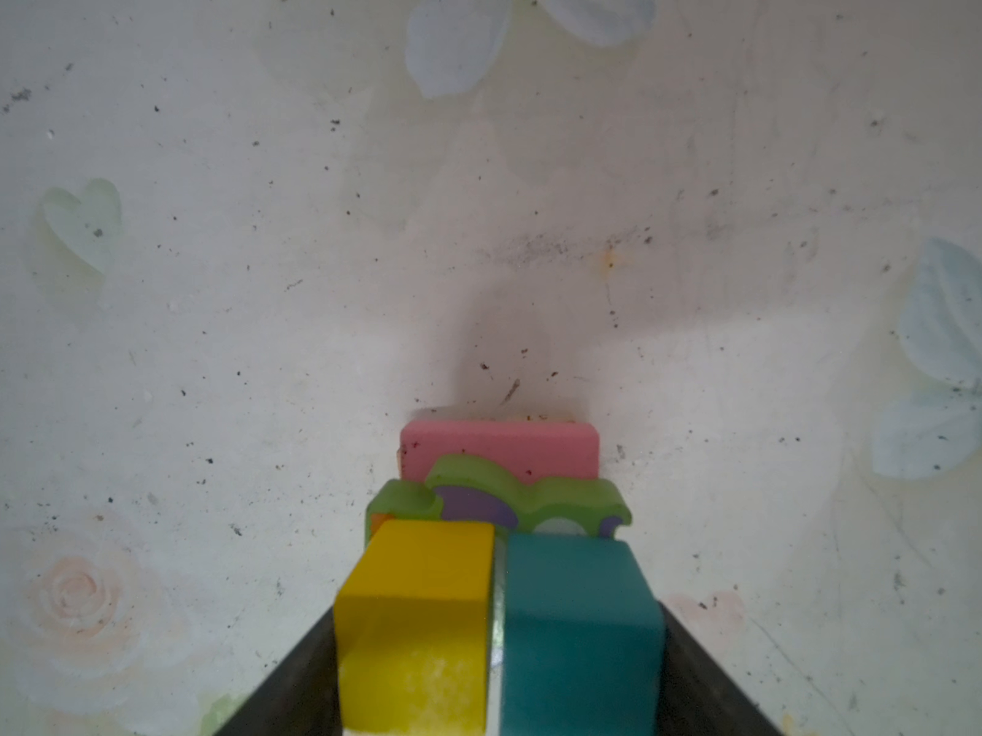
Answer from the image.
A person stands across from the camera looking straight at it. To that person, is the yellow block at pixel 415,594 on the left or right side of the teal block at pixel 582,627? Answer: right
If a cover slid in from the right edge of the image, would the yellow block at pixel 415,594 be hidden after or before the teal block at pixel 582,627? Answer: after
If this image were a map with north pointing down, which of the teal block at pixel 582,627 or the pink block at pixel 537,451 would lie further north? Answer: the teal block
